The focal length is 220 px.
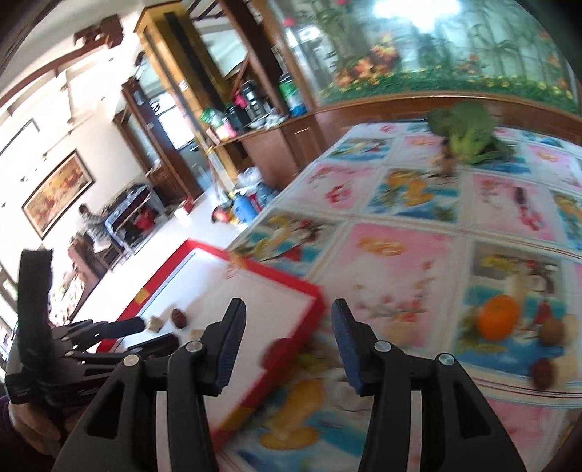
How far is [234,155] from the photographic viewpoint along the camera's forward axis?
186.3cm

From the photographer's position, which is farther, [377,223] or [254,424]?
[377,223]

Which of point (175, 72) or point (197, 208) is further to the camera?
point (197, 208)

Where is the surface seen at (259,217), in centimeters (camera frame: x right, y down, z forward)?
(-4.4, -4.4, 34.4)

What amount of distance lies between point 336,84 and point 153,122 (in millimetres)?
2905

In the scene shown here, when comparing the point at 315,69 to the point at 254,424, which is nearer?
the point at 254,424

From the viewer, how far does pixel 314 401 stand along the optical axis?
134 mm

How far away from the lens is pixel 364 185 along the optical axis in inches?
12.29

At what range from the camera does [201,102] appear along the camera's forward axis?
152.4 cm

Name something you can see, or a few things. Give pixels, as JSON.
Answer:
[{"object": "brown nut", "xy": [553, 329]}, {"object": "orange", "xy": [498, 317]}]

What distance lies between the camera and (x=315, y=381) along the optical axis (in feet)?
0.48

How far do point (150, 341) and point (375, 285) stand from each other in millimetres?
200

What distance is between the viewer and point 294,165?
54.97 inches

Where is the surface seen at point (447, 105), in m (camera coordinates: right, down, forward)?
(0.739, -0.656, 0.689)

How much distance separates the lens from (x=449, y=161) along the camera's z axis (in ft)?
0.89

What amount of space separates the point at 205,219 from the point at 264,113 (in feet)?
4.85

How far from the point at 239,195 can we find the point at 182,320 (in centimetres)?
145.8

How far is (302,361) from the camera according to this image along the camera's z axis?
164 mm
